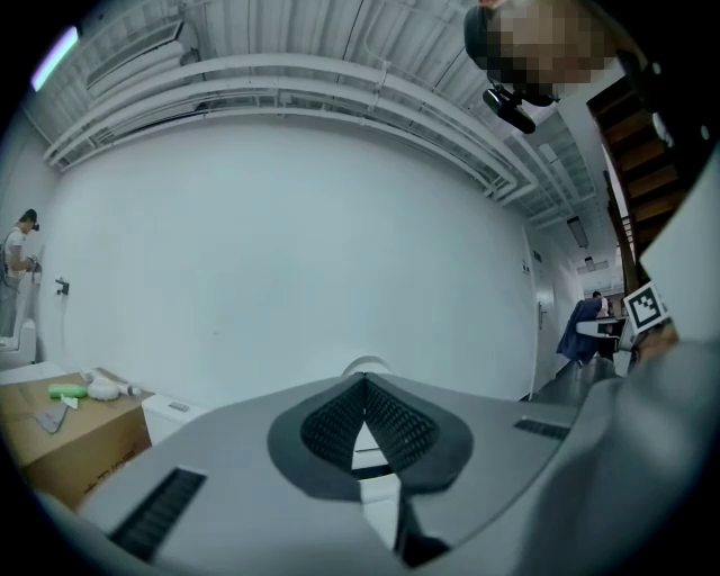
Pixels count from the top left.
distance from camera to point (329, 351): 0.751 meters
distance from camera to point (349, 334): 0.791 meters
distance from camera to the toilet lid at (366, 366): 0.728 meters
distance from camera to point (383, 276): 0.893 meters
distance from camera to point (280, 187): 0.812 meters
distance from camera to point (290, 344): 0.709 meters
